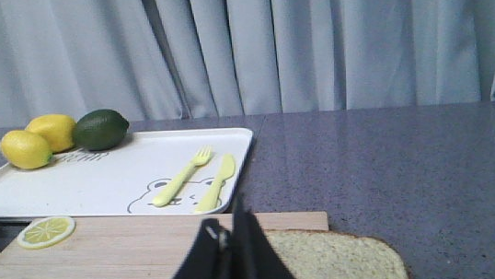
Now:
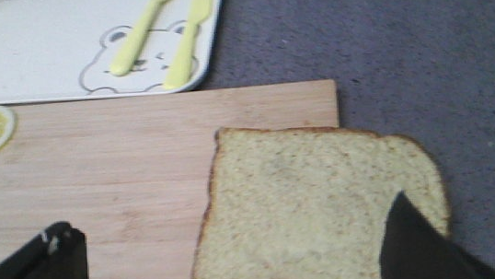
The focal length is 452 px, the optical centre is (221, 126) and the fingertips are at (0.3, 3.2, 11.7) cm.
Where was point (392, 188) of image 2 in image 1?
[367, 267]
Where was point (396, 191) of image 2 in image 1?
[369, 269]
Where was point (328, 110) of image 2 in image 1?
[320, 227]
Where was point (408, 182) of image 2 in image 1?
[378, 264]
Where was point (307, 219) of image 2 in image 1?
out of view
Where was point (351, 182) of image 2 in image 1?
[335, 262]
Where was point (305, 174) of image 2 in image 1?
[301, 255]
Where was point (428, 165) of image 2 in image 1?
[394, 255]
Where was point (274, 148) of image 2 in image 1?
[278, 240]
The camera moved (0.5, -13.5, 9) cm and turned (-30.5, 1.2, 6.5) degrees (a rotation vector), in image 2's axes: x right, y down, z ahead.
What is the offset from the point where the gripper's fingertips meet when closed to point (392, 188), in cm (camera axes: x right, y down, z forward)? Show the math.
In image 1: (367, 267)
Lens distortion: small
Corrected for the turn = (367, 267) rotated by (30.5, -1.2, -6.5) degrees = (356, 4)
Shift in y = 4 - 188 = -184 px
Pixels from centre = 4 - 126 = -122 px
Depth = (focal length · move down - pixels from centre · move ahead) / shift = (452 · (-13.5) - (-122) · 9) / (-184) = (-6102 - (-1098)) / (-184) = -5004 / (-184) = 27.2 cm
Right of the camera = (x - centre x) · depth / focal length = (392 - 221) · 27.2 / 452 = 10.3 cm
Down from the camera = (y - centre y) · depth / focal length = (188 - 126) · 27.2 / 452 = 3.7 cm
From the fingertips = (right, down, depth) - fingertips = (10.3, 3.7, 27.2) - (0.3, 3.2, 11.7) = (10.0, 0.5, 15.5) cm
Would closing now pinch that exact spot? no
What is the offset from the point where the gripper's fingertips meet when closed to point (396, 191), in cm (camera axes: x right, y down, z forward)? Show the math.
In image 1: (369, 269)
Lens distortion: small
Corrected for the turn = (369, 269) rotated by (30.5, -1.2, -6.5) degrees = (358, 5)
Shift in y = 5 - 191 = -186 px
Pixels from centre = 5 - 126 = -121 px
Depth = (focal length · move down - pixels from centre · move ahead) / shift = (452 · (-13.5) - (-121) · 9) / (-186) = (-6102 - (-1089)) / (-186) = -5013 / (-186) = 27.0 cm
Right of the camera = (x - centre x) · depth / focal length = (396 - 221) · 27.0 / 452 = 10.5 cm
Down from the camera = (y - centre y) · depth / focal length = (191 - 126) · 27.0 / 452 = 3.9 cm
From the fingertips = (right, down, depth) - fingertips = (10.5, 3.9, 27.0) - (0.3, 3.2, 11.7) = (10.2, 0.7, 15.3) cm
Would closing now pinch that exact spot? no
